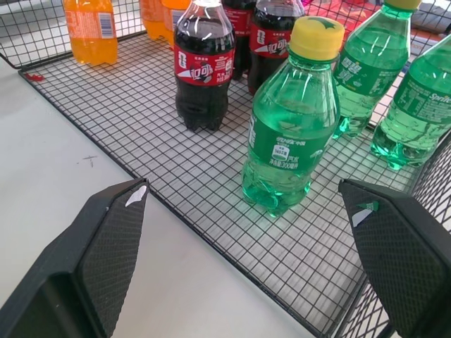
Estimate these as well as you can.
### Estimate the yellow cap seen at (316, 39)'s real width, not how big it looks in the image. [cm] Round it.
about 3 cm

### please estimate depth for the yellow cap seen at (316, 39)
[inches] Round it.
about 6 in

